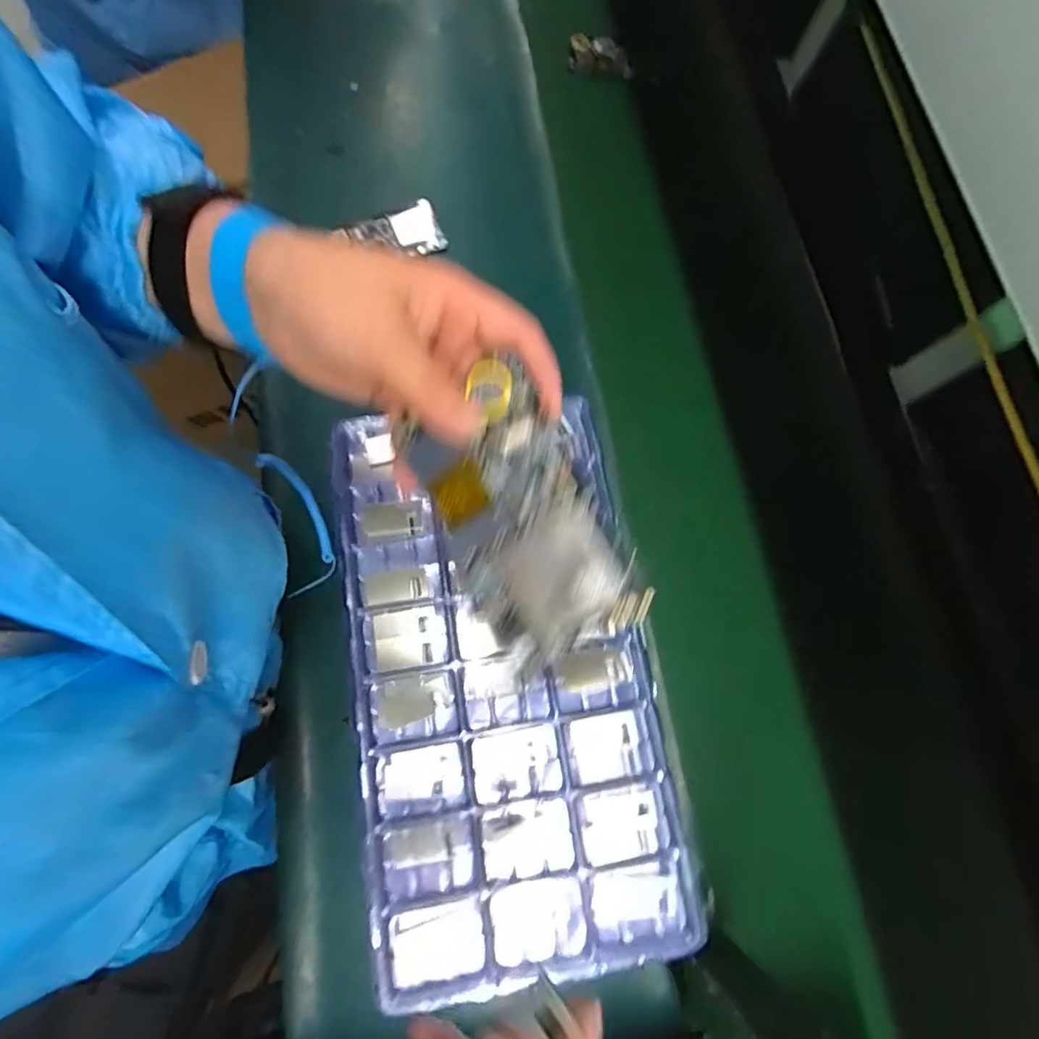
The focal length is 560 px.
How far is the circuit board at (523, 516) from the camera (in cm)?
23.8
